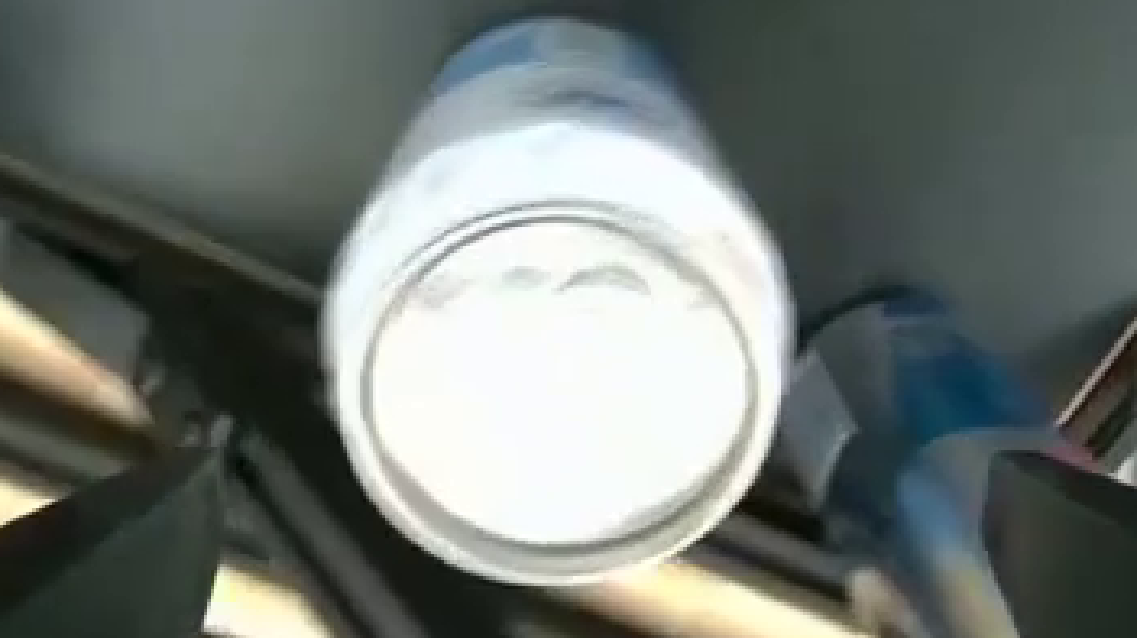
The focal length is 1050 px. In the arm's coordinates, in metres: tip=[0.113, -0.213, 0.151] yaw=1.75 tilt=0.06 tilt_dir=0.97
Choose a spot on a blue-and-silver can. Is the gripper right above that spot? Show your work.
Blue-and-silver can: at (555, 354)
Going straight down, the gripper lands at: (563, 325)
Error right in the image ≈ -0.001 m
Error up in the image ≈ -0.004 m
Image right, in the arm's axes = (cos(yaw), sin(yaw)) = (cos(1.75), sin(1.75)) = (-0.178, 0.984)
Image up, in the arm's axes = (-sin(yaw), cos(yaw)) = (-0.984, -0.178)
Move = error right · image right + error up · image up = -0.001 · (-0.178, 0.984) + (-0.004) · (-0.984, -0.178) = (0.004, 0.000) m
Goal = tip + move = (0.113, -0.213) + (0.004, 0.000) = (0.117, -0.213) m
Distance to move = √(0.004² + 0.000²) = 0.004 m
Lined up (within 0.02 m)? 0.004 < 0.02, so yes
